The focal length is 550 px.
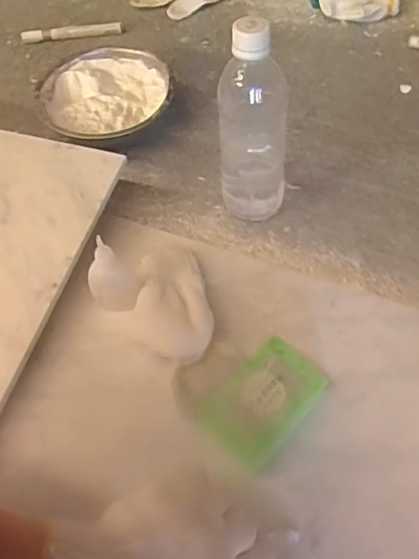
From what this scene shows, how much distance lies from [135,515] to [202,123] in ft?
1.508

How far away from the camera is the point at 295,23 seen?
30.79 inches

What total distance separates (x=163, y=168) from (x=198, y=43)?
23.8cm

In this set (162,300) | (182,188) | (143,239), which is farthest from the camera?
(182,188)

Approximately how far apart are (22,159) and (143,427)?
11.86 inches

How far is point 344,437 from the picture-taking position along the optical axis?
0.440m

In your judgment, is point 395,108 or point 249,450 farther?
point 395,108

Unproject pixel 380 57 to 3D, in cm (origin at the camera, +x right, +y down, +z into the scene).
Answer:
(22.6, -29.5, 71.0)

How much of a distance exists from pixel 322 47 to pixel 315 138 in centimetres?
19.7

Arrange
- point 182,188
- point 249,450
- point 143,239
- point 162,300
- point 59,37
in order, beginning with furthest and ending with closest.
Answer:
point 59,37 > point 182,188 > point 143,239 > point 162,300 > point 249,450

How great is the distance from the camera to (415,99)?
0.659 meters

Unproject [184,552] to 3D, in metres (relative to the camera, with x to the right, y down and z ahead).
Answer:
(-0.014, 0.152, 0.318)

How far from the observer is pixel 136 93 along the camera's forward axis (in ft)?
2.165

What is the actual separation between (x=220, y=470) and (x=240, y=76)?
321 mm

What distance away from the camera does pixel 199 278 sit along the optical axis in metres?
0.508

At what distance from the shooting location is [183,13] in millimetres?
772

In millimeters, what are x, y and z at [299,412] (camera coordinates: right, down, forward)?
(70, 102, 432)

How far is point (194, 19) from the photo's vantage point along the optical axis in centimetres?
77.3

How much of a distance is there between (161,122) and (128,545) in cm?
48.8

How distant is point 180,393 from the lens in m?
0.455

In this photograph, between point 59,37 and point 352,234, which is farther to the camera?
point 59,37

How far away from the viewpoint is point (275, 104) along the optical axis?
487mm

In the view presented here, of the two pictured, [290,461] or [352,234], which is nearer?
[290,461]
